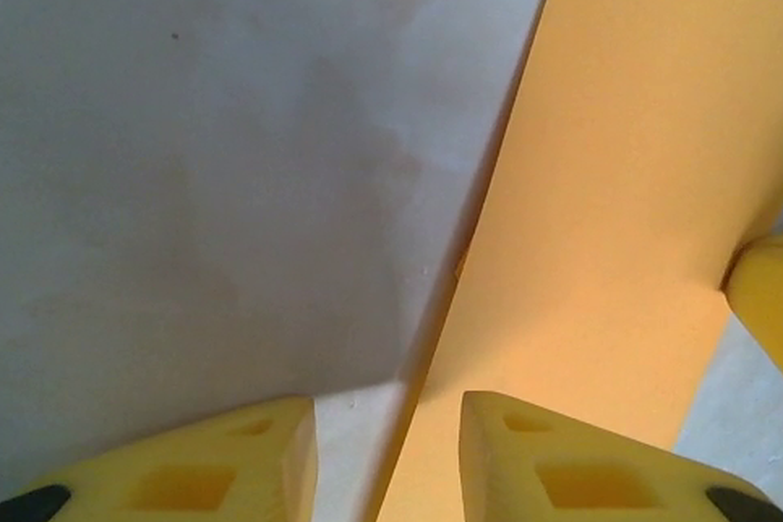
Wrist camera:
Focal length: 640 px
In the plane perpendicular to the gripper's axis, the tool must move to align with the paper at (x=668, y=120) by 5.0 centimeters to the right and 3.3 centimeters up.
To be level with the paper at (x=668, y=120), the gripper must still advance 3.8 centimeters.
